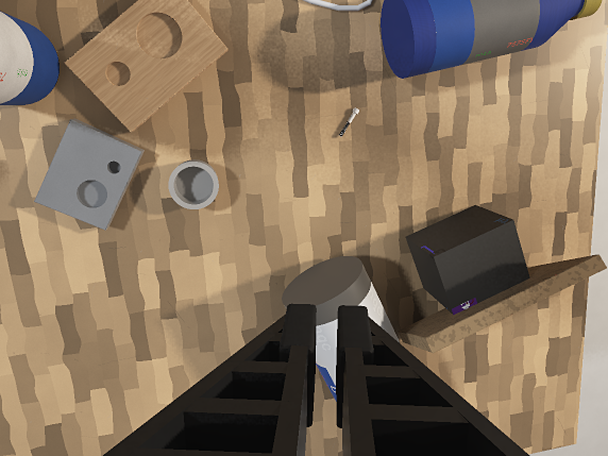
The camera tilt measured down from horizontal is 72°.
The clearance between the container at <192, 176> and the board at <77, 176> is 24 mm.
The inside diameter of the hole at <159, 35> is 29 mm.
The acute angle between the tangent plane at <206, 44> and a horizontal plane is 0°.
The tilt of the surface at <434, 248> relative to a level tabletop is 90°.
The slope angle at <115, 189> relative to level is 1°.
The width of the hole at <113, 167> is 9 mm.
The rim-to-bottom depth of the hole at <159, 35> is 4 mm.
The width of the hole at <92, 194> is 19 mm.
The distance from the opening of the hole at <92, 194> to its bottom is 4 mm.
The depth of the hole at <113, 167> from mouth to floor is 6 mm.
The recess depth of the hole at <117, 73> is 4 mm.
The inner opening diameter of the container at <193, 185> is 27 mm.
